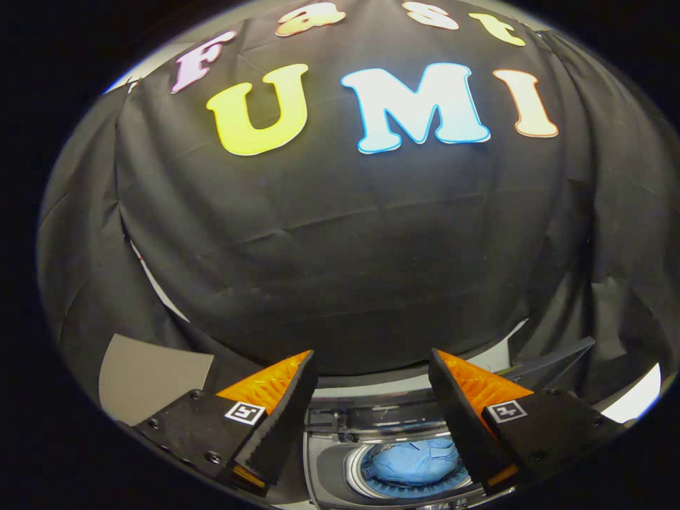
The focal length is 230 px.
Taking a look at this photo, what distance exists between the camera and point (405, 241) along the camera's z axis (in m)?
0.655

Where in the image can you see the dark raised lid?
[548, 363]

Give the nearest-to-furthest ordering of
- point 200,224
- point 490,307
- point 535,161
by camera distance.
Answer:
point 535,161 < point 200,224 < point 490,307

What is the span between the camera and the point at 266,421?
66mm

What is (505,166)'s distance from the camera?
1.591 ft

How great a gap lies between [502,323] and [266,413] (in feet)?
3.566

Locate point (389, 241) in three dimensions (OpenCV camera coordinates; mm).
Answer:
(144, -47, 660)

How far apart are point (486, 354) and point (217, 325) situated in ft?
4.219

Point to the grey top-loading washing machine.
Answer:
[333, 467]

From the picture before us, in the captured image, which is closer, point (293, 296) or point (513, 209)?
point (513, 209)

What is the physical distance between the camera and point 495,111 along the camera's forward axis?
402 millimetres

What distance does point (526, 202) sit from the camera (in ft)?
1.722

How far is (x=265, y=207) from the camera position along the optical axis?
25.51 inches

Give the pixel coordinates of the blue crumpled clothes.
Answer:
[413, 460]

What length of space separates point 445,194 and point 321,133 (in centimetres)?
38.2

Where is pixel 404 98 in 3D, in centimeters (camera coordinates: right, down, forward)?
(13.8, -46.3, 44.1)

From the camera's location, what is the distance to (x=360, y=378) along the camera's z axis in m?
1.004

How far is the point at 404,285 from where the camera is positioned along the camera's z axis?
2.394ft

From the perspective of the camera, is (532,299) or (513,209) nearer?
(513,209)

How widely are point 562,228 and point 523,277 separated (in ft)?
0.885
